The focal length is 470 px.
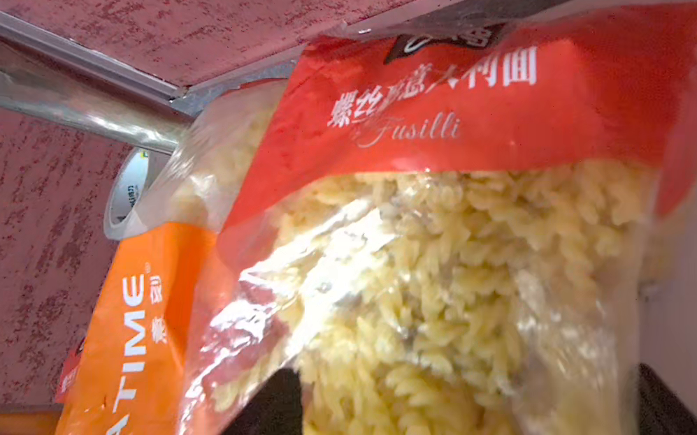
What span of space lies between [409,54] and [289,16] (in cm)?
35.0

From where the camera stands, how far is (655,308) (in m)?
0.135

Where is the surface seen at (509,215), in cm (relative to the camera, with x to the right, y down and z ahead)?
(3.9, 0.0, 10.9)

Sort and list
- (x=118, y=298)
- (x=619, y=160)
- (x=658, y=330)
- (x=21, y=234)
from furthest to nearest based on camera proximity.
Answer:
1. (x=21, y=234)
2. (x=118, y=298)
3. (x=658, y=330)
4. (x=619, y=160)

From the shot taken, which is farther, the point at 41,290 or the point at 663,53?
the point at 41,290

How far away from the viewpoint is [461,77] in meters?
0.130

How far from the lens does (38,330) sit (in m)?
0.688

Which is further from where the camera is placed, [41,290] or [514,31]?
[41,290]

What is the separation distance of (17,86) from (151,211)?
11.2cm

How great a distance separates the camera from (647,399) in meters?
0.079

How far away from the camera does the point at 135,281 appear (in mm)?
245

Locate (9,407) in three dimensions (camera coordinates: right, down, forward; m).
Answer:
(-0.154, 0.080, 0.284)

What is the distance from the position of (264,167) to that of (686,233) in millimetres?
142

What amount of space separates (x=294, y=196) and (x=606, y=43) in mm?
102

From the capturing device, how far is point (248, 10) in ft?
1.552

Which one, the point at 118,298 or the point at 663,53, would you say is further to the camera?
the point at 118,298

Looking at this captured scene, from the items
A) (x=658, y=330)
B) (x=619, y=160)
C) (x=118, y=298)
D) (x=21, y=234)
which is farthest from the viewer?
(x=21, y=234)

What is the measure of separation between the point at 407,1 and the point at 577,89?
32.2 cm

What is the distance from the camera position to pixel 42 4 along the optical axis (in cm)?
56.9

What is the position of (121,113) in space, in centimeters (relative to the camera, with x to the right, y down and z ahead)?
(-13.0, -6.1, 31.1)

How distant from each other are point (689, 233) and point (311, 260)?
115 millimetres

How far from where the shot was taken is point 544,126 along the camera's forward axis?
0.360 feet

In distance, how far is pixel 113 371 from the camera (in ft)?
0.834
